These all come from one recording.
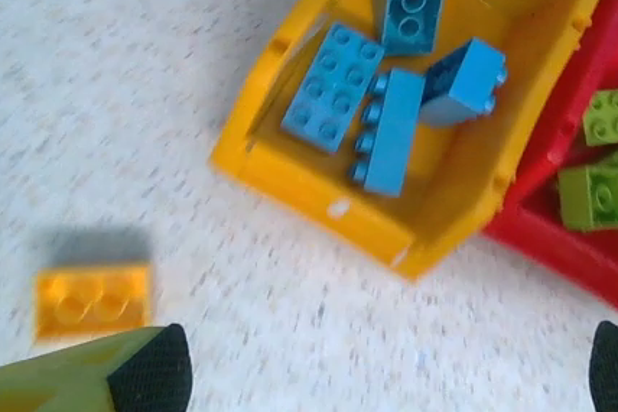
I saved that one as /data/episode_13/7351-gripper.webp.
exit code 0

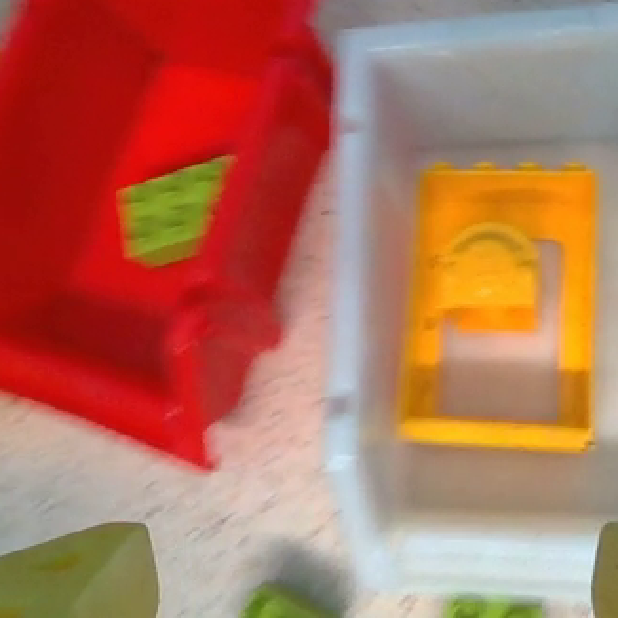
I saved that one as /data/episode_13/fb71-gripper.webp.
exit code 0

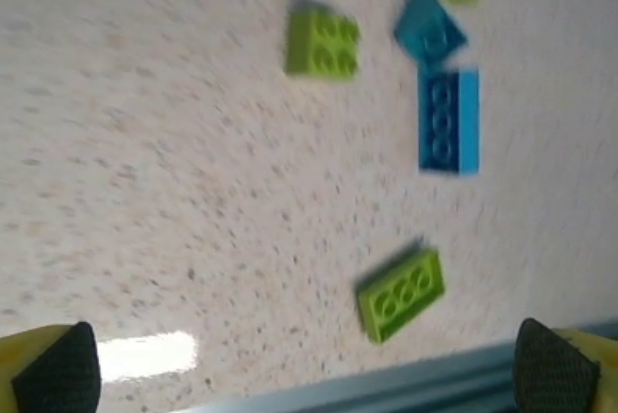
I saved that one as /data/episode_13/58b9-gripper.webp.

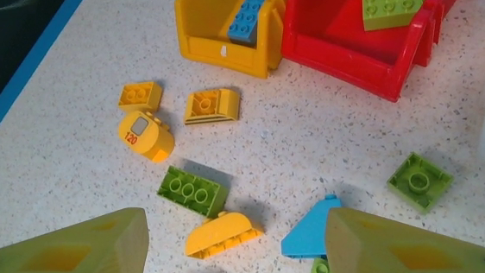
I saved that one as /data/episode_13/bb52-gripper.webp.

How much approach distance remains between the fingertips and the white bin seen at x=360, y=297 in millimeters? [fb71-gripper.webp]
131 mm.
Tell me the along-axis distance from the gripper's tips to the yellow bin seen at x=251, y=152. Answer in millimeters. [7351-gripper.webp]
160 mm.
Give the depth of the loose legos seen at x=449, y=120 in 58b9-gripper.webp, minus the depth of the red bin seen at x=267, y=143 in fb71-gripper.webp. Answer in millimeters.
116 mm.
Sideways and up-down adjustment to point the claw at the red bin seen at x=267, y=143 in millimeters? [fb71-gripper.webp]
Left by 34 mm, up by 5 mm.
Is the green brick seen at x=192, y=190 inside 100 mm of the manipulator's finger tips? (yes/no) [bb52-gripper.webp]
No.
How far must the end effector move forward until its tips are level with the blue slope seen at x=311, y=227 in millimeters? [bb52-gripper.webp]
115 mm.
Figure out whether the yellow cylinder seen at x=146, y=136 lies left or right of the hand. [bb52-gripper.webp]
Left.
